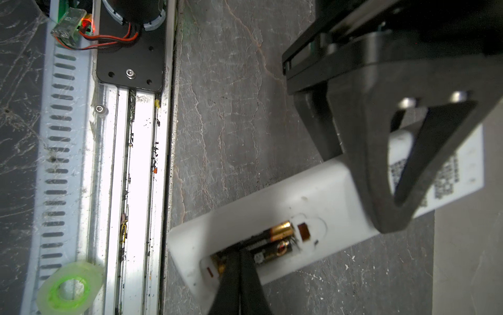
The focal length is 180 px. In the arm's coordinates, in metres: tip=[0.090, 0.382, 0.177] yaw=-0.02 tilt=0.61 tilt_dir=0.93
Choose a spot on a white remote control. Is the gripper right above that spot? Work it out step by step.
White remote control: at (272, 213)
Where the gripper would land: (193, 198)
Offset right in the image: about 0.013 m
Offset up in the image: about 0.024 m (measured parallel to the ground, though from here the point appears below the landing spot)
Image right, in the arm's axes = (cos(yaw), sin(yaw)) = (cos(-0.02), sin(-0.02)) = (1.000, -0.020)
Image up, in the arm's axes = (-sin(yaw), cos(yaw)) = (0.020, 1.000)
Move = offset right * image right + offset up * image up = 0.013 * (1.000, -0.020) + 0.024 * (0.020, 1.000) = (0.013, 0.024) m
Goal = tip + move = (0.090, 0.382) + (0.013, 0.024) = (0.103, 0.406) m
Distance to move = sqrt(0.013^2 + 0.024^2) = 0.027 m
Lined up (within 0.02 m)? 0.027 >= 0.02, so no
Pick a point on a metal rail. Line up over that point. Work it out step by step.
Metal rail: at (136, 163)
Where the gripper would land: (193, 198)
Offset right in the image: about -0.071 m
Offset up in the image: about 0.047 m
Image right, in the arm's axes = (cos(yaw), sin(yaw)) = (cos(-0.02), sin(-0.02)) = (1.000, -0.020)
Image up, in the arm's axes = (-sin(yaw), cos(yaw)) = (0.020, 1.000)
Move = offset right * image right + offset up * image up = -0.071 * (1.000, -0.020) + 0.047 * (0.020, 1.000) = (-0.070, 0.048) m
Goal = tip + move = (0.090, 0.382) + (-0.070, 0.048) = (0.020, 0.430) m
Distance to move = sqrt((-0.070)^2 + 0.048^2) = 0.085 m
Lined up already (within 0.02 m)? 0.085 >= 0.02, so no
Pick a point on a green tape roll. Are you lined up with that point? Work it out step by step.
Green tape roll: at (71, 286)
Where the gripper would land: (193, 198)
Offset right in the image: about -0.134 m
Offset up in the image: about -0.081 m
Image right, in the arm's axes = (cos(yaw), sin(yaw)) = (cos(-0.02), sin(-0.02)) = (1.000, -0.020)
Image up, in the arm's axes = (-sin(yaw), cos(yaw)) = (0.020, 1.000)
Move = offset right * image right + offset up * image up = -0.134 * (1.000, -0.020) + (-0.081) * (0.020, 1.000) = (-0.136, -0.078) m
Goal = tip + move = (0.090, 0.382) + (-0.136, -0.078) = (-0.046, 0.304) m
Distance to move = sqrt((-0.136)^2 + (-0.078)^2) = 0.157 m
Lined up (within 0.02 m)? 0.157 >= 0.02, so no
